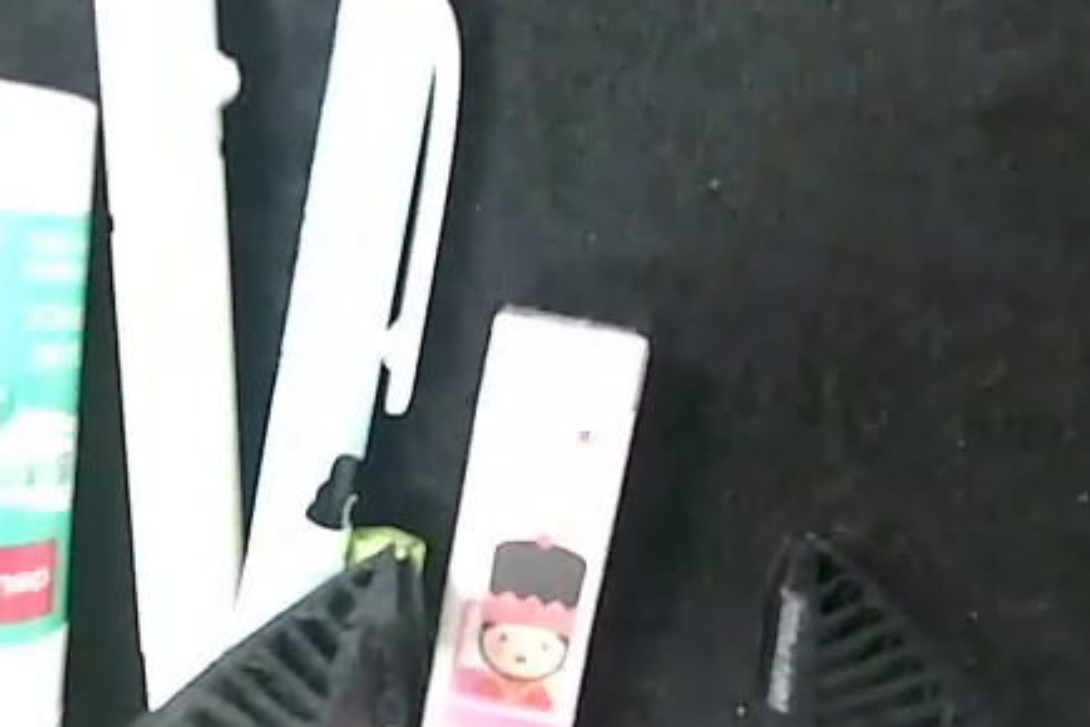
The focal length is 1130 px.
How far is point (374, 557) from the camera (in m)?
0.127
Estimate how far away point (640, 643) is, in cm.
13.6
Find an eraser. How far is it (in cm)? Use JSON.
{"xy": [562, 377], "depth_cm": 11.7}
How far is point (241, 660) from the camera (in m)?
0.110
